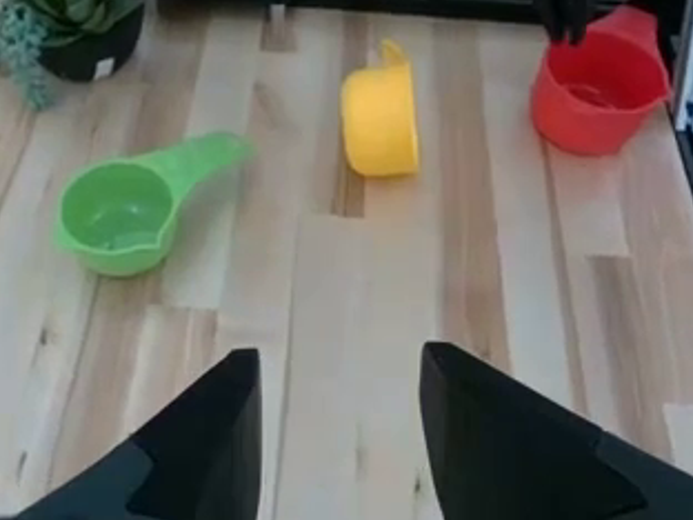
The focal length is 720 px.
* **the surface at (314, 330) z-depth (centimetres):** 44.4
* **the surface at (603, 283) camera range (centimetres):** 48.7
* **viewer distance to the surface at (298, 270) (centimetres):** 46.7
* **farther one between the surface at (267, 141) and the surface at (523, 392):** surface at (267, 141)
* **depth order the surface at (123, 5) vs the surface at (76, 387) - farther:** surface at (123, 5)
